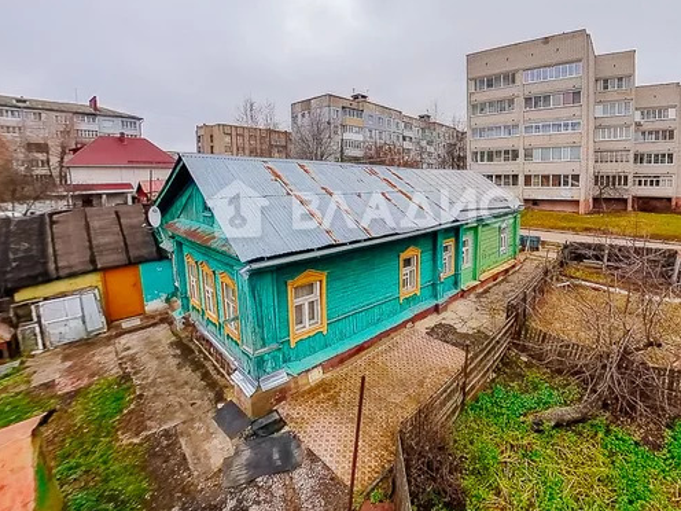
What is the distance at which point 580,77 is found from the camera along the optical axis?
27346 millimetres

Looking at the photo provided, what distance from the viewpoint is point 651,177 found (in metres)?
30.5

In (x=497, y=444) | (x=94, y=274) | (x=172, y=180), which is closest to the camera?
(x=497, y=444)

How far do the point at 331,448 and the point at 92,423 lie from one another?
15.6 ft

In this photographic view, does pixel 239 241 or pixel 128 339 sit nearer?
pixel 239 241

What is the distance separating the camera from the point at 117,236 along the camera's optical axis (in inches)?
513

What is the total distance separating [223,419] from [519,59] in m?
34.0

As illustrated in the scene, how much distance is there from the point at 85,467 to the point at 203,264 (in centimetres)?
441

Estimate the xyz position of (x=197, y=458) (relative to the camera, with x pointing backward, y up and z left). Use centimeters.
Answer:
(-731, -334, 234)

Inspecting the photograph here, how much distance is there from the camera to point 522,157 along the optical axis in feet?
103

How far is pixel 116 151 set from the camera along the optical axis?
3140 centimetres

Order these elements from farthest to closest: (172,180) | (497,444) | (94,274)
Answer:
(94,274) → (172,180) → (497,444)

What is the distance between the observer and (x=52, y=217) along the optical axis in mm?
13283

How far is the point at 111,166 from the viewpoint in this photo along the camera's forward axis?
3077 centimetres

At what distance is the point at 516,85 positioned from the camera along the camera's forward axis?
99.4 feet

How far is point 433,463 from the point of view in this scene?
6.28 m

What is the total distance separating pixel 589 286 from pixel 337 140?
33421 mm

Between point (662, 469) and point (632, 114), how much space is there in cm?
3432

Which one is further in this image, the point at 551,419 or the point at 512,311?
the point at 512,311

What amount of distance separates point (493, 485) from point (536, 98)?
31.9 metres

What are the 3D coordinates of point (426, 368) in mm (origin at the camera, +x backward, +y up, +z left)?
(-9240, -2502, -2111)

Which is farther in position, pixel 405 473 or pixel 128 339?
pixel 128 339

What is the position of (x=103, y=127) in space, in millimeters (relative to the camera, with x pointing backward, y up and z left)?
(-44544, 14900, 25795)
